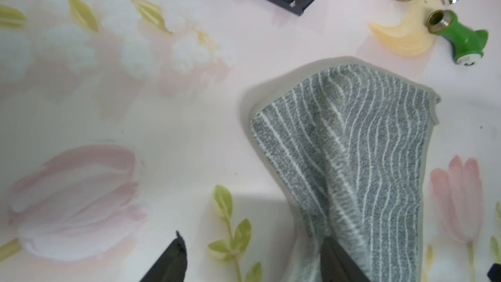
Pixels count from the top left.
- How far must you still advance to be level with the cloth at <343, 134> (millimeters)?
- 106 millimeters
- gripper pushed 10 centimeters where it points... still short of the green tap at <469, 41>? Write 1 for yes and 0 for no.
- 1
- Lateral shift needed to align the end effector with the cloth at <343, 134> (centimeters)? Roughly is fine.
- 8 centimeters right
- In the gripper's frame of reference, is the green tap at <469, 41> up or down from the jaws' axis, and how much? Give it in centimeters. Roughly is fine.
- 4 centimeters up
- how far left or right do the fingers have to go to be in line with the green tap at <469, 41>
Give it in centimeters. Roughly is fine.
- 26 centimeters right
